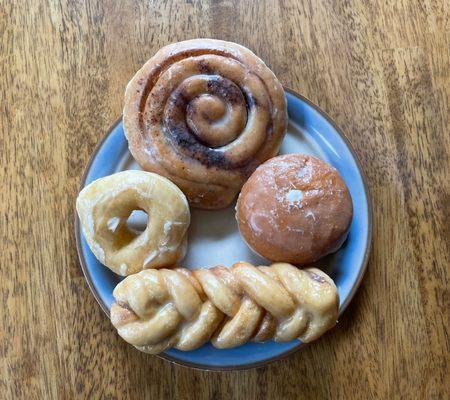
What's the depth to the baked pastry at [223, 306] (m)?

~0.575 m

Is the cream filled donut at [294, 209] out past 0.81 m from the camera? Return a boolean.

false

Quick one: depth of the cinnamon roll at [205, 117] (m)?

~0.612 m

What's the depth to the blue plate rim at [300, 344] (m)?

~0.610 m

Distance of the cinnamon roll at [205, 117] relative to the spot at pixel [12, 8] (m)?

~0.186 m

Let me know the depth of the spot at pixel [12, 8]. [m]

~0.666 m

